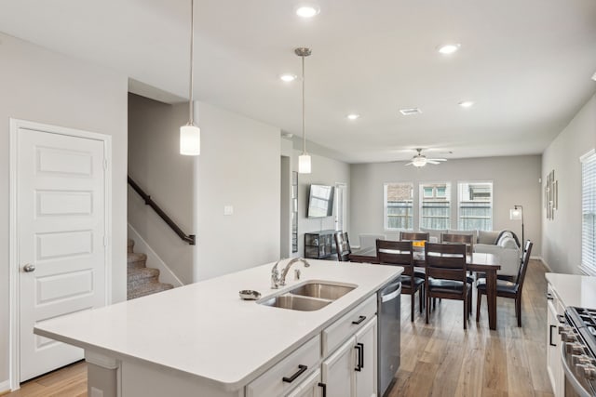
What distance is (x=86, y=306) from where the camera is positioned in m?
3.34

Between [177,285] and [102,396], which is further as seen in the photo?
[177,285]

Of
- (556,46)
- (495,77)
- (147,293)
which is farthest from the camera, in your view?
(147,293)

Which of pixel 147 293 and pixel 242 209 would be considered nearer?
pixel 147 293

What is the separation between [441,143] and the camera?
25.2 feet

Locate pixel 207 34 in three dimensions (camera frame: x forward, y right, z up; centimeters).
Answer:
(279, -68, 123)

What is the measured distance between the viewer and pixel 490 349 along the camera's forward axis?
3.59m

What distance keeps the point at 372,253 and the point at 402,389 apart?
2309 millimetres

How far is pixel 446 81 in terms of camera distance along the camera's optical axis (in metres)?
3.79

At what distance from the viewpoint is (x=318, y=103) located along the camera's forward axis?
4691 millimetres

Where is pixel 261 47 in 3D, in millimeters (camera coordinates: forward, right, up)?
(3016, -298, 1220)

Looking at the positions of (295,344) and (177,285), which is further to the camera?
(177,285)

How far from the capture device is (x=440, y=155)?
9.72 m

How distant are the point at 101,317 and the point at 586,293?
8.99ft

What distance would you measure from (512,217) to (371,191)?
4012mm

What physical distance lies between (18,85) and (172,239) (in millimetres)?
2328

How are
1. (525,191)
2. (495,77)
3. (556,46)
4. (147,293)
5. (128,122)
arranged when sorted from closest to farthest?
(556,46)
(495,77)
(147,293)
(128,122)
(525,191)

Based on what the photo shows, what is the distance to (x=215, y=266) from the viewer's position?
4.83 metres

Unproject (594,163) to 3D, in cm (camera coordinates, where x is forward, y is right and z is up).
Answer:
(421, 335, 40)

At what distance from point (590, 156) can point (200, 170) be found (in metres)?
4.53

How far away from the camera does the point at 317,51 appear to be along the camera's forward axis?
10.1ft

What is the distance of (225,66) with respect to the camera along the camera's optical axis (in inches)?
136

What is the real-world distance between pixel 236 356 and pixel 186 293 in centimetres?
100
